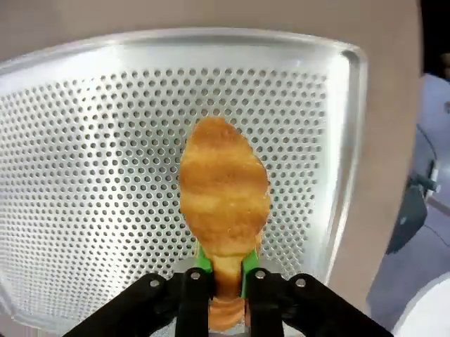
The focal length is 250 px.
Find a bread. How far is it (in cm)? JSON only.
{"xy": [223, 184], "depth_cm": 10.8}
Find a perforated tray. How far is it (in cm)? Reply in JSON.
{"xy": [100, 112], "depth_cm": 16.7}
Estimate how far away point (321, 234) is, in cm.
22.4
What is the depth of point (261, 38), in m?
0.15
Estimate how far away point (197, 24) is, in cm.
15.5
